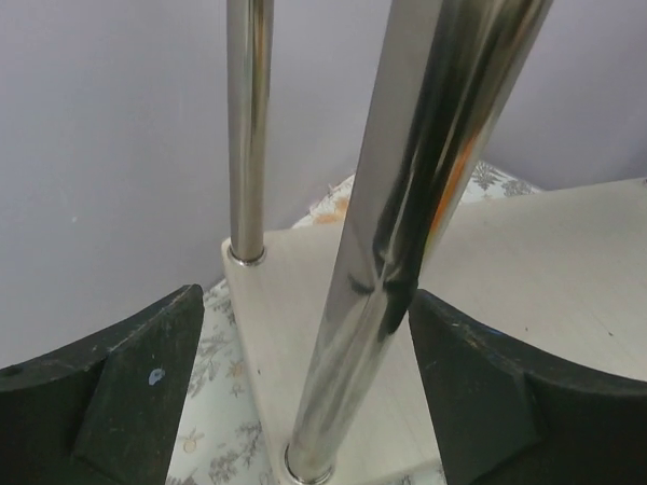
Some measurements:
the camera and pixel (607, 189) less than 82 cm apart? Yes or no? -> yes
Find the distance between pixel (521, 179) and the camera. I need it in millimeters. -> approx. 575 mm
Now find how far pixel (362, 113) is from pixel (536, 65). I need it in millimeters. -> approx. 237 mm
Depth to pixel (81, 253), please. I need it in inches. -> approx. 10.1 in
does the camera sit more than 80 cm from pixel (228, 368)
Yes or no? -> no
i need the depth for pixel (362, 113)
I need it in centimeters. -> approx. 49.5 cm
